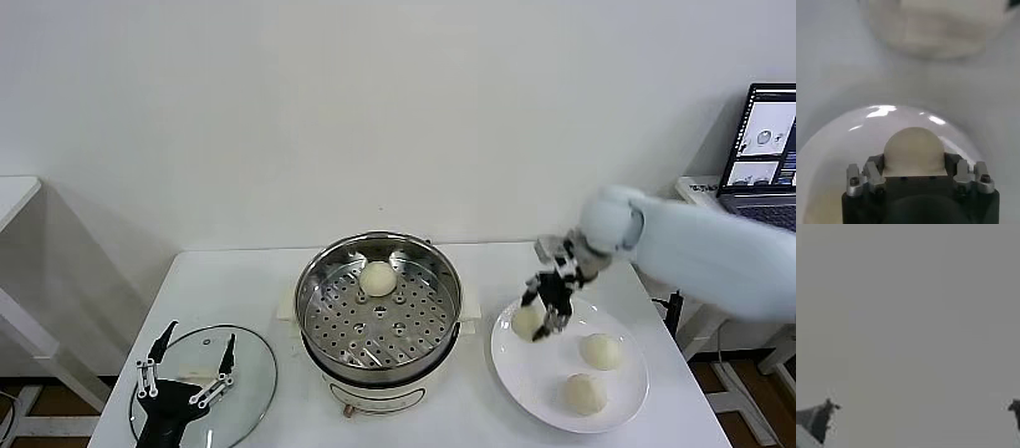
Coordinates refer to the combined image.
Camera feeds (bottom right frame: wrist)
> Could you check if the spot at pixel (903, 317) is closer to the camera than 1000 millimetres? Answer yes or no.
Yes
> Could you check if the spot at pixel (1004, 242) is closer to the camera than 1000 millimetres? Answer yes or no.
Yes
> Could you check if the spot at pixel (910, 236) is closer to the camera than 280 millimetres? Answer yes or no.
No
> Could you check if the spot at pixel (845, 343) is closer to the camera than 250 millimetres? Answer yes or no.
No
